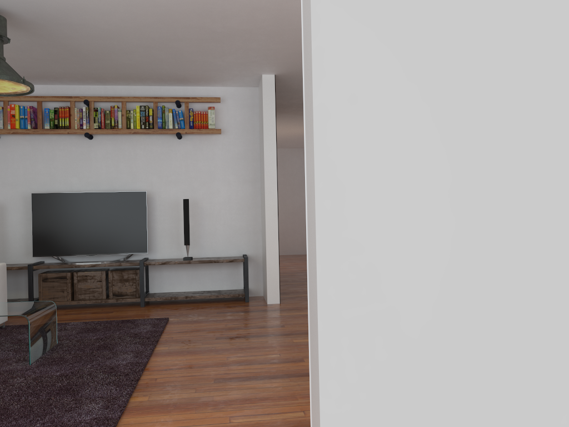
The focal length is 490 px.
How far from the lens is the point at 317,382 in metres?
0.96

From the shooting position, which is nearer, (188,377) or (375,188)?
(375,188)

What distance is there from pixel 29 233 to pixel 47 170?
74 centimetres

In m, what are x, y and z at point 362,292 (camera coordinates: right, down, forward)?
(0.15, 0.15, 0.95)

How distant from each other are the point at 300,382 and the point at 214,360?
0.74 m

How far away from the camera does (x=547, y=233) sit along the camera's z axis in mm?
1000

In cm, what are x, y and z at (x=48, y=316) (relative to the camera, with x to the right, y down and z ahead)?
(-174, 76, 364)

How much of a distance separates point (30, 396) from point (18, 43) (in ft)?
10.0

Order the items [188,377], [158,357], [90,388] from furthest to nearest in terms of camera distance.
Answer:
[158,357]
[188,377]
[90,388]

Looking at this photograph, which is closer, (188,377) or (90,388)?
(90,388)

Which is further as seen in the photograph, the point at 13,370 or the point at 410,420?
the point at 13,370

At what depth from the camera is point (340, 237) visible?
945mm

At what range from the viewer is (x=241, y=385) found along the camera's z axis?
2.85m

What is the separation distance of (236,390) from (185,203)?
10.2 feet

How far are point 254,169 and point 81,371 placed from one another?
3309 millimetres

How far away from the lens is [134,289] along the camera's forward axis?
5.44 meters

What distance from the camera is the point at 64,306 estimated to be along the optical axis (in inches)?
218

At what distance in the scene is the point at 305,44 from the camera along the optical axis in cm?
100

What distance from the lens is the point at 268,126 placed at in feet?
17.7

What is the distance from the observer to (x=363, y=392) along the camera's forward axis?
3.12ft

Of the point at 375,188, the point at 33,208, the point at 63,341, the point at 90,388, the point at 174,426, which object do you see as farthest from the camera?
the point at 33,208

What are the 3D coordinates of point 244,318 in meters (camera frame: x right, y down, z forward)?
(-0.38, 1.00, 4.68)

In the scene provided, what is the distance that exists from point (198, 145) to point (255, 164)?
0.72 meters
